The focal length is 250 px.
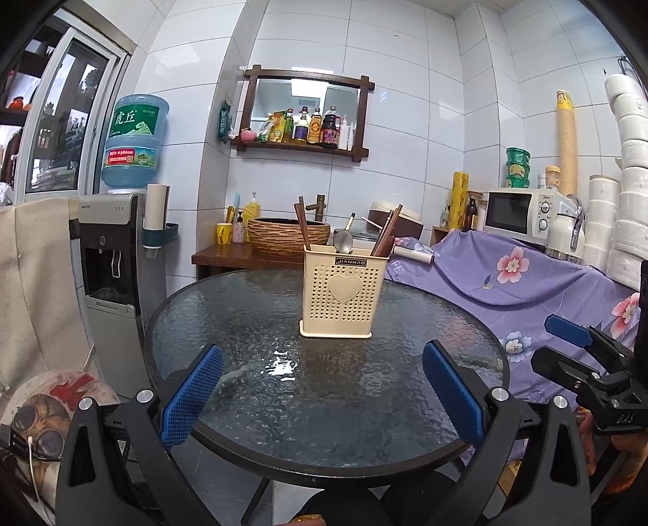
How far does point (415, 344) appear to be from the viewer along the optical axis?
446 mm

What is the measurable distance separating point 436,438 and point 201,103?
129.4 cm

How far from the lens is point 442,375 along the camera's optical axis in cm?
8.2

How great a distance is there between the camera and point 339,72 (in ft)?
3.843

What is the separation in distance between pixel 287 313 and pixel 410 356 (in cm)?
27.1

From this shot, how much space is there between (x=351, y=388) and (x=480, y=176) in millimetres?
1516

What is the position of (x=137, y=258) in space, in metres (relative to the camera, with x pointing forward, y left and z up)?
(0.729, 0.689, 0.051)

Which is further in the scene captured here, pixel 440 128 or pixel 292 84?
pixel 440 128

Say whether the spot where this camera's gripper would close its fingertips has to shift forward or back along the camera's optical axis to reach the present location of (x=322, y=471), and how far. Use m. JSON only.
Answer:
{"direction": "forward", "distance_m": 0.046}

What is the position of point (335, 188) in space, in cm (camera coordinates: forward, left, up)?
(137.8, -6.7, 48.4)

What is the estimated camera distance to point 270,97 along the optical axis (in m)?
1.189

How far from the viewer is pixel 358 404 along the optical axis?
0.284 meters

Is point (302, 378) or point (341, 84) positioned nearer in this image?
point (302, 378)

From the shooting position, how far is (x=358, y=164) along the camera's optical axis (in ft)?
4.439

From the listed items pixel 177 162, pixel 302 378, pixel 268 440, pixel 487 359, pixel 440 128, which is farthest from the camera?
pixel 440 128

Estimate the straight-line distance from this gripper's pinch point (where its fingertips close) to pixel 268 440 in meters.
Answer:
0.173

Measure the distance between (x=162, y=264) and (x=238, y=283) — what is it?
0.571 meters

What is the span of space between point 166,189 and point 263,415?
837 mm

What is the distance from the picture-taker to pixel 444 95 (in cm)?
125.1

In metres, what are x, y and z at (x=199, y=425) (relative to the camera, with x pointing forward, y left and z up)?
(0.207, 0.135, -0.166)

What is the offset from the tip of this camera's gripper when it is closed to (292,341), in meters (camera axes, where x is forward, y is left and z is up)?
(0.290, 0.054, -0.087)

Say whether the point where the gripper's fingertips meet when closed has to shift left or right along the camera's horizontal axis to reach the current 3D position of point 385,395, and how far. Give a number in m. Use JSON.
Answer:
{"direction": "right", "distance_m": 0.084}

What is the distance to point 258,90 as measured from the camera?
116.6 cm

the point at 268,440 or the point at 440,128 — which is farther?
the point at 440,128

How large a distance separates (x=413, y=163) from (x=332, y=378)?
1.447m

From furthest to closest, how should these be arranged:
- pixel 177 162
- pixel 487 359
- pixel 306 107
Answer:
pixel 306 107 → pixel 177 162 → pixel 487 359

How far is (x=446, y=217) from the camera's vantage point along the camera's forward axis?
1.420m
